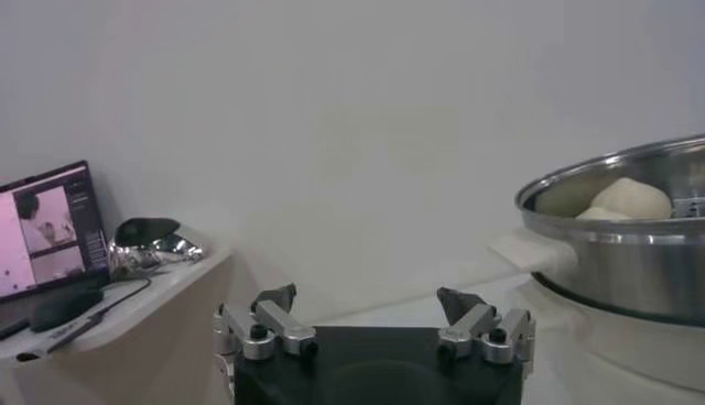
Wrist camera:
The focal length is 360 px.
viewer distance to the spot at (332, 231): 0.73 meters
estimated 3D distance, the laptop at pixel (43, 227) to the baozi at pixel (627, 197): 1.04 meters
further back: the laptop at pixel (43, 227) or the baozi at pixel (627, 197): The laptop
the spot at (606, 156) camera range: 0.44 meters
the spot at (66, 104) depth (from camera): 0.75 meters
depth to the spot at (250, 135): 0.71 meters
